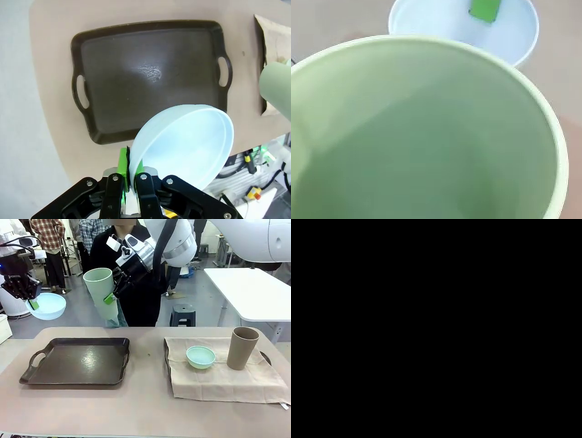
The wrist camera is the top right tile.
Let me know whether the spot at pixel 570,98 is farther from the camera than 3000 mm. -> no
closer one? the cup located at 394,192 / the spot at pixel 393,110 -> The spot at pixel 393,110 is closest.
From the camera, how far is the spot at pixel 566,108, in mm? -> Roughly 1923 mm from the viewpoint.
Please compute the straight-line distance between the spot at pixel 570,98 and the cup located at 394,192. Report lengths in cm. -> ~199.7 cm
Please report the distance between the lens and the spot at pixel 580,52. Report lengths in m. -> 2.292 m.
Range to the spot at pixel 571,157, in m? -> That's 0.597 m.
